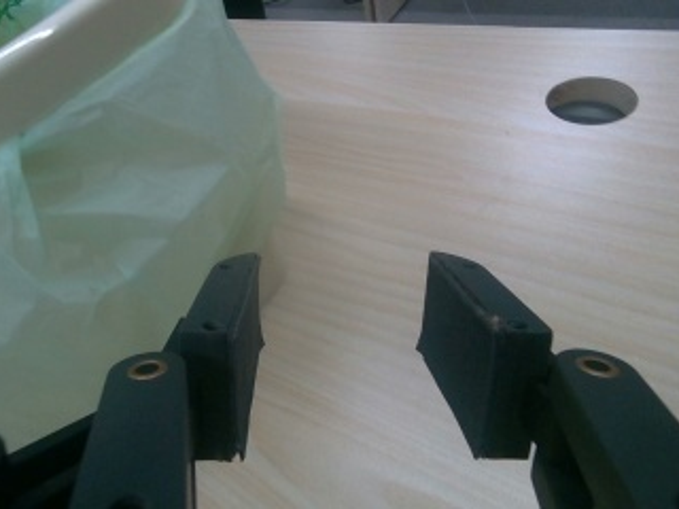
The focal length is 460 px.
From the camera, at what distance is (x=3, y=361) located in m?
0.117

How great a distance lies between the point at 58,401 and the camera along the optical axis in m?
0.136

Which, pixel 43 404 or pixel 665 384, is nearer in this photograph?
pixel 43 404

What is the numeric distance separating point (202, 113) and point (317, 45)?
0.306m

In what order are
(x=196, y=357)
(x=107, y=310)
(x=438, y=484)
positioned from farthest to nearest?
(x=438, y=484) → (x=107, y=310) → (x=196, y=357)

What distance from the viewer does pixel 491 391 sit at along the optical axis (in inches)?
3.03

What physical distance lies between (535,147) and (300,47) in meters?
0.236

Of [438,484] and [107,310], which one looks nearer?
[107,310]

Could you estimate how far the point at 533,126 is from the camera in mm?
298

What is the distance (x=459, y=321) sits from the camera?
0.287ft

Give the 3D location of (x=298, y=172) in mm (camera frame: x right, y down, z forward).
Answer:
(-28, -55, 311)

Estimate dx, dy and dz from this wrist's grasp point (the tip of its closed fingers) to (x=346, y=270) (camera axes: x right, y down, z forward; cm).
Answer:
(0.4, 0.2, 14.1)

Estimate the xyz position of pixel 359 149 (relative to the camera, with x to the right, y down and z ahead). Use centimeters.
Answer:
(1.3, -7.1, 31.4)

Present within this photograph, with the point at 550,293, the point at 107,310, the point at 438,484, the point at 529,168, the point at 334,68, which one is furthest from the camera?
the point at 334,68

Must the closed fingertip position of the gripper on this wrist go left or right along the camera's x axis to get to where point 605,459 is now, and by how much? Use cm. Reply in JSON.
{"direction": "right", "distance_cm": 3.1}

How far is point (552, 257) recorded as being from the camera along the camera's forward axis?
23.7cm

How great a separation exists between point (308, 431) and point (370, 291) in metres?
0.077

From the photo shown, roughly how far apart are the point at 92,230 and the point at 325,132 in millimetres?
231

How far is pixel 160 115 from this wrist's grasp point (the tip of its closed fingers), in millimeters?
75

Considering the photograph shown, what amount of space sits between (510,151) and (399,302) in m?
0.124

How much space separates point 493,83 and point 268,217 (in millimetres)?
210

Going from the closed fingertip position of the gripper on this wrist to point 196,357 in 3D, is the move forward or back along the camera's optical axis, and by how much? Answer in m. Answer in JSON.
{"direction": "back", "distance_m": 0.041}

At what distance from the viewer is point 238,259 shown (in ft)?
0.354

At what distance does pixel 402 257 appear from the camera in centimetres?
25.3

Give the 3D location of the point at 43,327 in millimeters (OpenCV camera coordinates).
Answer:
(-79, 20, 117)

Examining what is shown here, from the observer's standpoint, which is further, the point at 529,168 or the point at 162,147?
the point at 529,168

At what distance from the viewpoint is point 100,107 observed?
0.122 m
